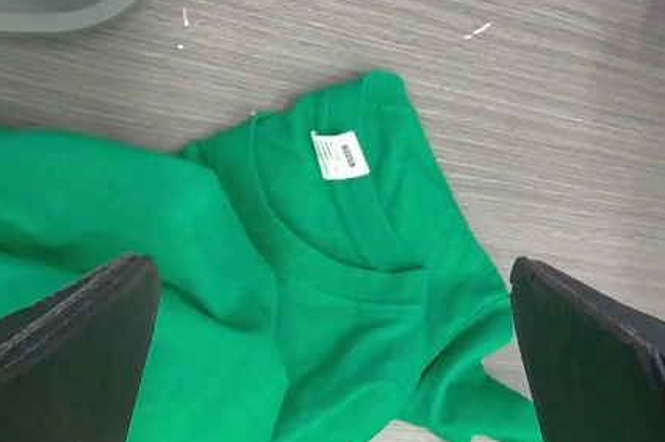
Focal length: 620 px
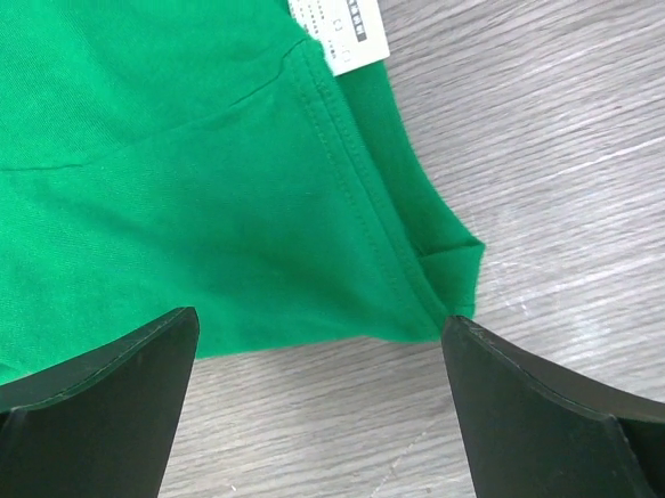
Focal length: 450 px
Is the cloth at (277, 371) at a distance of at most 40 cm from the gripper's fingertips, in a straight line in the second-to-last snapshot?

yes

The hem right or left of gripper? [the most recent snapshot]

right

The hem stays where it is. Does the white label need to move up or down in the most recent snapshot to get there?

down

